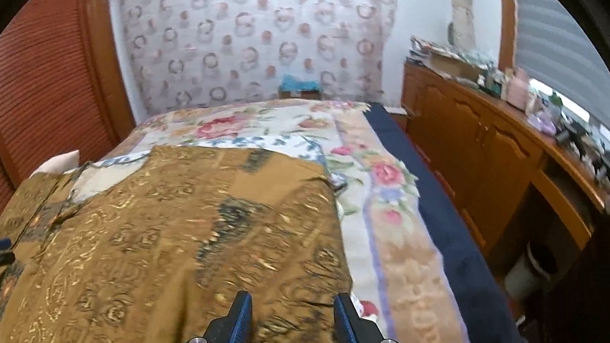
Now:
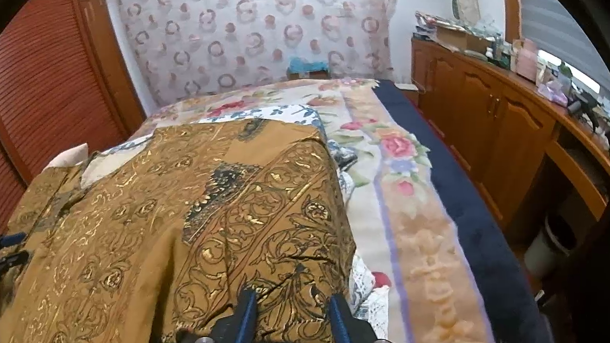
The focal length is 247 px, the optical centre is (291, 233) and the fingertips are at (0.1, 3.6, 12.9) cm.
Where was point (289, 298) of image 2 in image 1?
[309, 342]
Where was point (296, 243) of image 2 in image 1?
[310, 290]
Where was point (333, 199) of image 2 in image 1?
[341, 244]
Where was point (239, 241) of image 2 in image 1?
[252, 281]
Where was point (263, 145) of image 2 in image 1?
[270, 181]
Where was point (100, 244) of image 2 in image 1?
[98, 271]
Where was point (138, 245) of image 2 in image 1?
[142, 279]
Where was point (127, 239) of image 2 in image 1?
[129, 270]
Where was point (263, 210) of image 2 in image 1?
[275, 254]
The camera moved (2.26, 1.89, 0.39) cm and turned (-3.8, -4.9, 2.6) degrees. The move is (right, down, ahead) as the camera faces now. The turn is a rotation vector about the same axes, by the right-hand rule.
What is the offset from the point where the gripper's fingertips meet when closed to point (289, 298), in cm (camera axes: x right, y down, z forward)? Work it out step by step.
Same point in image 1: (309, 342)
Lens distortion: small
Without the rotation = (309, 342) rotated by (3.8, 4.9, -2.6) degrees = (334, 323)
Disparity in x = 334 - 289 = 45 px
Pixels from centre = 334 - 291 = 43 px
Depth = (focal length * move right - pixels from centre * move ahead) / disparity = (247 * 2.26 - 43 * 0.39) / 45 = (558.22 - 16.77) / 45 = 541.45 / 45 = 12.0 cm
Right of the camera = (x - centre x) * depth / focal length = (289 - 291) * 12.0 / 247 = -0.1 cm
Down from the camera = (y - centre y) * depth / focal length = (298 - 233) * 12.0 / 247 = 3.2 cm
Offset = (right, down, depth) - fingertips = (-0.1, 3.2, 12.0) - (0.1, 3.6, 12.9) = (-0.2, -0.4, -0.9) cm
If I closed now, would that point be between the fingertips? yes
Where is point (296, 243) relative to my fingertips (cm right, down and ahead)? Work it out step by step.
Same point in image 1: (310, 290)
Lens distortion: small
Without the rotation = (310, 290) rotated by (3.8, 4.9, -2.6) degrees = (333, 272)
Disparity in x = 333 - 296 = 37 px
Pixels from centre = 333 - 291 = 42 px
Depth = (focal length * move right - pixels from centre * move ahead) / disparity = (247 * 2.26 - 42 * 0.39) / 37 = (558.22 - 16.38) / 37 = 541.84 / 37 = 14.6 cm
Right of the camera = (x - centre x) * depth / focal length = (296 - 291) * 14.6 / 247 = 0.3 cm
Down from the camera = (y - centre y) * depth / focal length = (243 - 233) * 14.6 / 247 = 0.6 cm
Offset = (right, down, depth) - fingertips = (0.3, 0.6, 14.6) - (0.1, 3.6, 12.9) = (0.2, -3.0, 1.7) cm
If I closed now, would that point be between the fingertips? no
